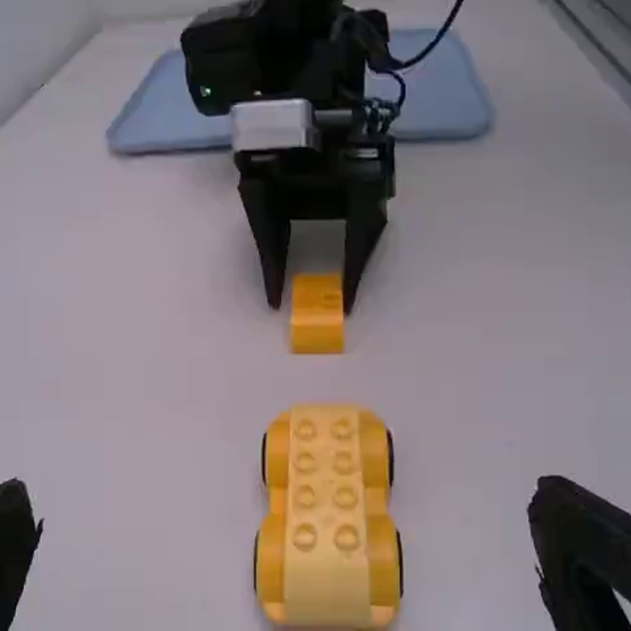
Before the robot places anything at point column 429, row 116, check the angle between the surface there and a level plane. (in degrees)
Around 2 deg
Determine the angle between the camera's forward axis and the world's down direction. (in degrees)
Around 44 deg
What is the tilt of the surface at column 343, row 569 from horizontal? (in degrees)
Around 41 deg
